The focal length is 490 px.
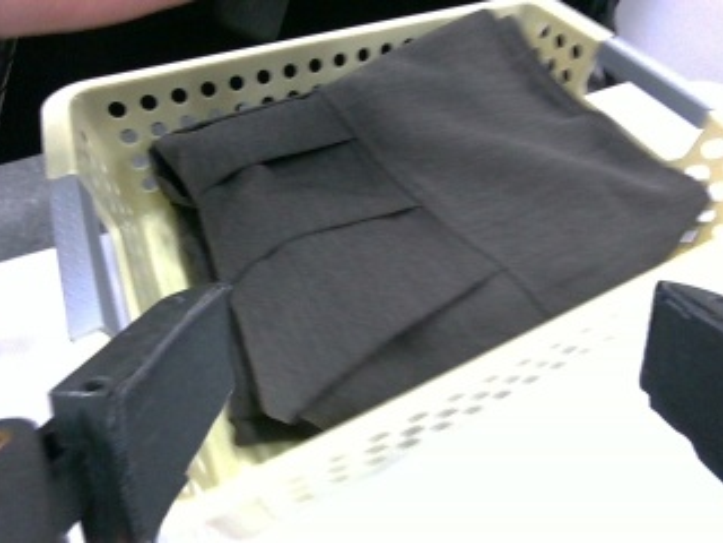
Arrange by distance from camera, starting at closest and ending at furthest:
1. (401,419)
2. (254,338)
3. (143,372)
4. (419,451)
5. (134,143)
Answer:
(143,372) < (401,419) < (254,338) < (419,451) < (134,143)

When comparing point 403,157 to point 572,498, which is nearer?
point 572,498

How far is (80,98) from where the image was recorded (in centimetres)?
23.8

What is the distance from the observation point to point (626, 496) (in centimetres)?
19.7

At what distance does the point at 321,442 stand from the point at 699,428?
0.290 feet

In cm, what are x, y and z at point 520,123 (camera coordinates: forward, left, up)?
(25.8, -8.6, 7.9)

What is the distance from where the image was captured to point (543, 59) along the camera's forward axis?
28.6cm

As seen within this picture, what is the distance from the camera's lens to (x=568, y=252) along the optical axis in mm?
212

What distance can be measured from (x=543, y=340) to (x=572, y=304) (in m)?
0.06

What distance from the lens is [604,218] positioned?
221 millimetres

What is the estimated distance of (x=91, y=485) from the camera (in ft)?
0.21

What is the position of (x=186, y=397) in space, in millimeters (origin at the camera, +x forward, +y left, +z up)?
(81, 28, -20)

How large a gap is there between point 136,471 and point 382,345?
0.11 m

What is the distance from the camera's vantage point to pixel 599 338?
0.20 metres

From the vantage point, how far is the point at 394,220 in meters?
0.22

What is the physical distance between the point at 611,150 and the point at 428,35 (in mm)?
125

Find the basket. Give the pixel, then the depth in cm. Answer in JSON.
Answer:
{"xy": [256, 91], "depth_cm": 27.6}

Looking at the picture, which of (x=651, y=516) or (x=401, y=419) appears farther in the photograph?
(x=651, y=516)

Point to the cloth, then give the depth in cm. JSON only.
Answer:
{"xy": [425, 213], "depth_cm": 22.2}
